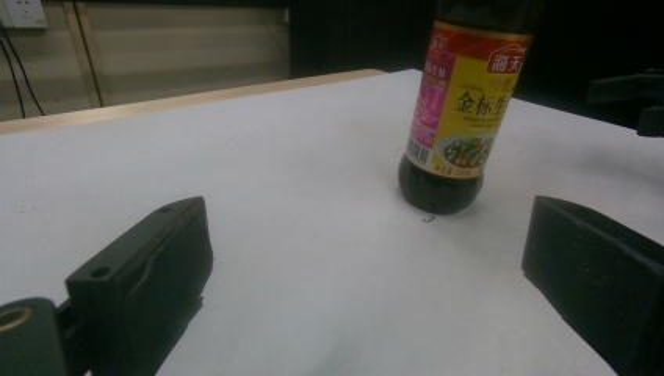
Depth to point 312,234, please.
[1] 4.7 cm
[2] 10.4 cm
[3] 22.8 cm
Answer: 3
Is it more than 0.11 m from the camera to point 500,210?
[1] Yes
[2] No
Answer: 1
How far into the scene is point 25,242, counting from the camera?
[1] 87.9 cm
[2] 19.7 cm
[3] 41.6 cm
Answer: 2
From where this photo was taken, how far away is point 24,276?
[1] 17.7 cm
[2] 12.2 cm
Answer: 1
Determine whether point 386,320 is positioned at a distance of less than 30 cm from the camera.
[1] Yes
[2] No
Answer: 1
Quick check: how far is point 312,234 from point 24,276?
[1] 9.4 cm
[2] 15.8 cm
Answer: 2
